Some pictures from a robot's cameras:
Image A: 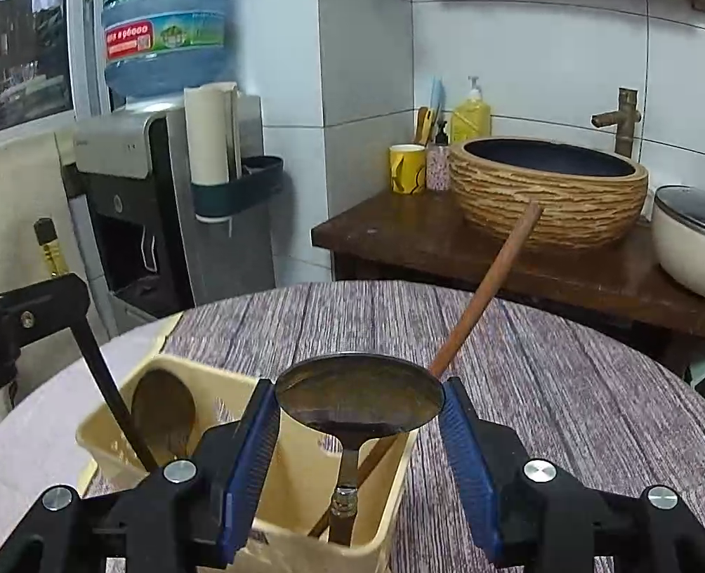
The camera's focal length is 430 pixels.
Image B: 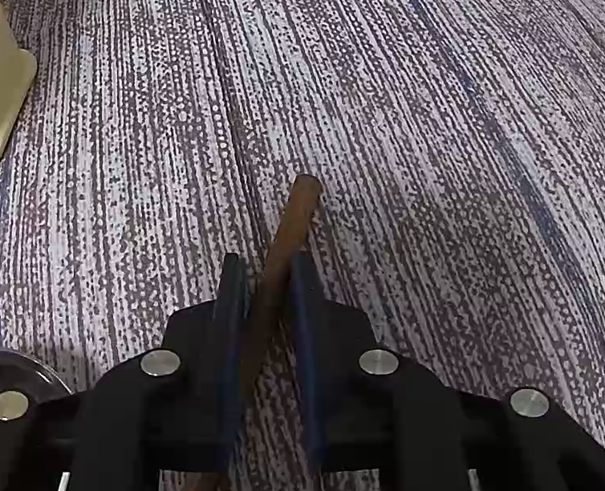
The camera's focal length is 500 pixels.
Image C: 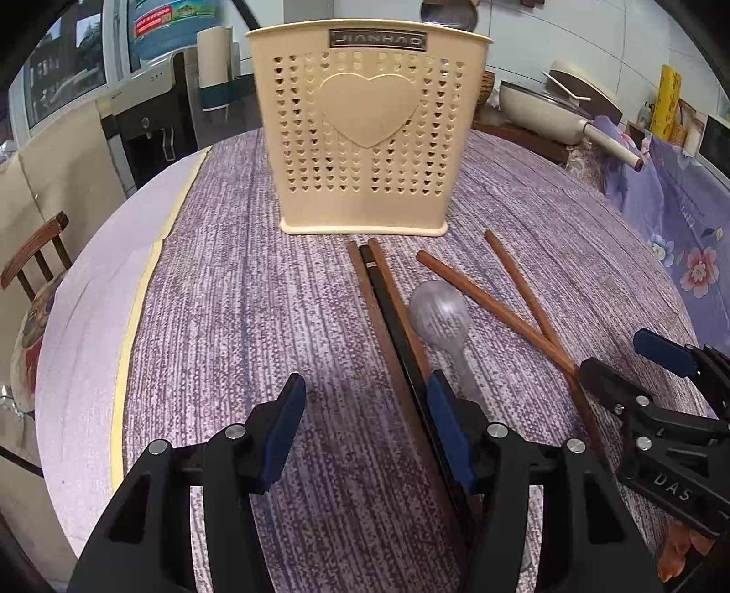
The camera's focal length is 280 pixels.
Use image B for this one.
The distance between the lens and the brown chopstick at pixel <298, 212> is 5.5 inches.
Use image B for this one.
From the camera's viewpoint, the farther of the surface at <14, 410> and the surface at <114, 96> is the surface at <114, 96>.
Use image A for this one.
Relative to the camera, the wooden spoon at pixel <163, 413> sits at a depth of 8.2 inches.
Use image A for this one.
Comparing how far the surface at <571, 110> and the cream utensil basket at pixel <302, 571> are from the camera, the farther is the surface at <571, 110>.
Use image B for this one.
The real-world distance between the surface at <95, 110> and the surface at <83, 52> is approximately 1.3 inches.
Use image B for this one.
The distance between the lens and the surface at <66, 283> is 5.2 inches.
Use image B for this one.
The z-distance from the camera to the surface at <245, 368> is 4.8 inches.
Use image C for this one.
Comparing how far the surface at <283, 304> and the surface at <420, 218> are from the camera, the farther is the surface at <420, 218>.
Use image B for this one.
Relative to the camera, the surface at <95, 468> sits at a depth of 2.2 inches.
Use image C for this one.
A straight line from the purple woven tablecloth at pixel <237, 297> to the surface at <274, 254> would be 1.7 inches long.
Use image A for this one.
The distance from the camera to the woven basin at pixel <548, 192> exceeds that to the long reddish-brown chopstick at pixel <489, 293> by 16.6 inches.
